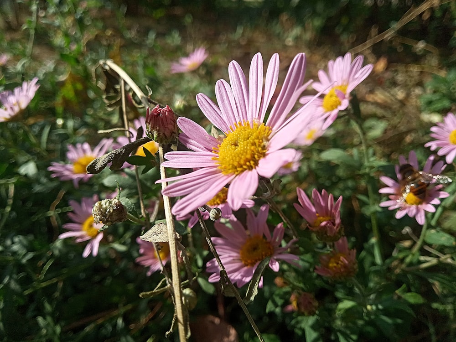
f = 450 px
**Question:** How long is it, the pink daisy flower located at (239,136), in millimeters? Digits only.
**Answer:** 62

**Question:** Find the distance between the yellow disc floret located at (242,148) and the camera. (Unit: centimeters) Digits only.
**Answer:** 14

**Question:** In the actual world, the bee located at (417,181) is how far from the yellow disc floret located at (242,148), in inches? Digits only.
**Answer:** 3

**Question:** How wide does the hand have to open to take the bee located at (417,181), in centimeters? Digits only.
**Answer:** 1

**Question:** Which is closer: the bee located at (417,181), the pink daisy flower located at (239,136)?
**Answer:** pink daisy flower

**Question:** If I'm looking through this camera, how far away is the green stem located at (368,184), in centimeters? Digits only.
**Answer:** 21

